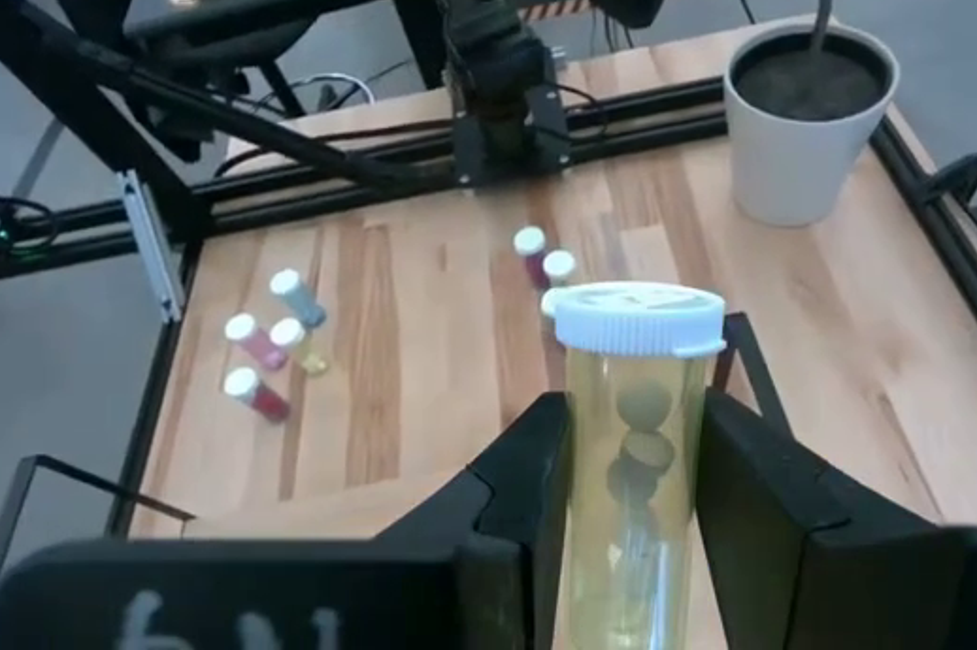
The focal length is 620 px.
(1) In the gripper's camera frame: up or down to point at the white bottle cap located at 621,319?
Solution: up
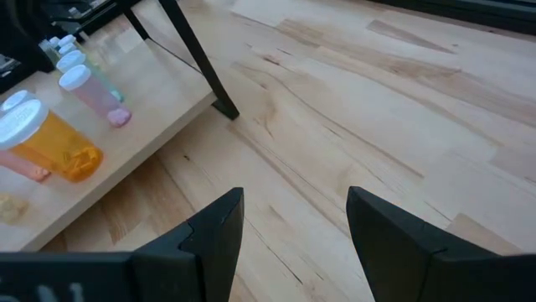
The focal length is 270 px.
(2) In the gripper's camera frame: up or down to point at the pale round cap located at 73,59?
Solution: up
